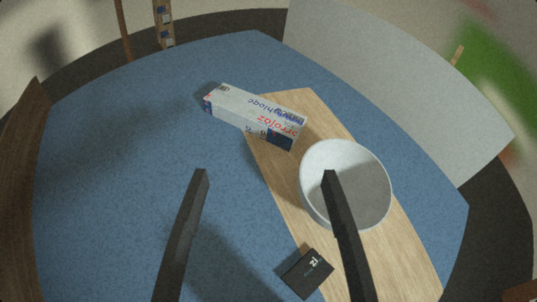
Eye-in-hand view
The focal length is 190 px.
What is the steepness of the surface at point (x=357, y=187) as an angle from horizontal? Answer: roughly 46 deg
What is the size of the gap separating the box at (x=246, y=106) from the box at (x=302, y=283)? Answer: roughly 163 mm
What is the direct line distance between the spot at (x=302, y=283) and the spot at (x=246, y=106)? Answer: roughly 297 mm
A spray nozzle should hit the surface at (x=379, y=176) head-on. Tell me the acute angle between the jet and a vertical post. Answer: roughly 80 deg
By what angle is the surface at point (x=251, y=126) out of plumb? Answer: roughly 0 deg
